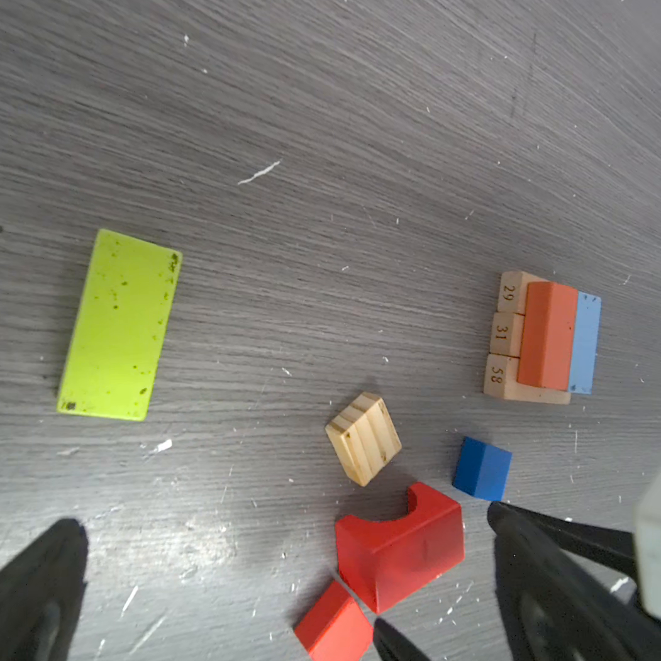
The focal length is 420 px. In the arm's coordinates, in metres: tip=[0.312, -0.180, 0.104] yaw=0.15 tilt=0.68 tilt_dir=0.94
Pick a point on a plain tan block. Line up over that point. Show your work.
Plain tan block: pixel (360, 431)
Going straight down, the gripper lands at: (171, 434)
Error right in the image ~ 0.087 m
Error up in the image ~ -0.008 m
Image right, in the arm's axes = (cos(yaw), sin(yaw)) = (cos(0.15), sin(0.15)) = (0.989, 0.149)
Image up, in the arm's axes = (-sin(yaw), cos(yaw)) = (-0.149, 0.989)
Move = error right * image right + error up * image up = 0.087 * (0.989, 0.149) + (-0.008) * (-0.149, 0.989) = (0.087, 0.005) m
Target = tip + move = (0.312, -0.180) + (0.087, 0.005) = (0.399, -0.175) m
Distance to move = sqrt(0.087**2 + 0.005**2) = 0.087 m
Lined up before the move (within 0.02 m)? 0.087 >= 0.02, so no
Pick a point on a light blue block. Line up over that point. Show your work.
Light blue block: pixel (590, 302)
Going straight down, the gripper lands at: (171, 434)
Error right in the image ~ 0.261 m
Error up in the image ~ 0.049 m
Image right, in the arm's axes = (cos(yaw), sin(yaw)) = (cos(0.15), sin(0.15)) = (0.989, 0.149)
Image up, in the arm's axes = (-sin(yaw), cos(yaw)) = (-0.149, 0.989)
Move = error right * image right + error up * image up = 0.261 * (0.989, 0.149) + 0.049 * (-0.149, 0.989) = (0.251, 0.087) m
Target = tip + move = (0.312, -0.180) + (0.251, 0.087) = (0.563, -0.093) m
Distance to move = sqrt(0.251**2 + 0.087**2) = 0.266 m
Lined up before the move (within 0.02 m)? 0.266 >= 0.02, so no
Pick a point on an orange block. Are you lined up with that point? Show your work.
Orange block: pixel (548, 331)
Going straight down, the gripper lands at: (171, 434)
Error right in the image ~ 0.213 m
Error up in the image ~ 0.033 m
Image right, in the arm's axes = (cos(yaw), sin(yaw)) = (cos(0.15), sin(0.15)) = (0.989, 0.149)
Image up, in the arm's axes = (-sin(yaw), cos(yaw)) = (-0.149, 0.989)
Move = error right * image right + error up * image up = 0.213 * (0.989, 0.149) + 0.033 * (-0.149, 0.989) = (0.206, 0.064) m
Target = tip + move = (0.312, -0.180) + (0.206, 0.064) = (0.518, -0.116) m
Distance to move = sqrt(0.206**2 + 0.064**2) = 0.216 m
Lined up (within 0.02 m)? 0.216 >= 0.02, so no
